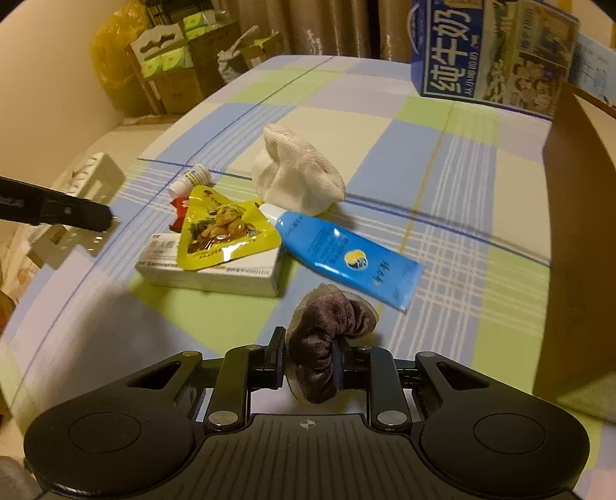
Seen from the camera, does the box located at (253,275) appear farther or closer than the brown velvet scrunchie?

Farther.

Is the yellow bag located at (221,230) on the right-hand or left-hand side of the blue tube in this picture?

Left.

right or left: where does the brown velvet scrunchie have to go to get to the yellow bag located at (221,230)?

Left.

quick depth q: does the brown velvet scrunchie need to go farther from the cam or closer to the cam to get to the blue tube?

Farther.

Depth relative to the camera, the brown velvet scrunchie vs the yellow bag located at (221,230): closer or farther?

Closer.

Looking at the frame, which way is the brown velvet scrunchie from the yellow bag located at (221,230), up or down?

Down.

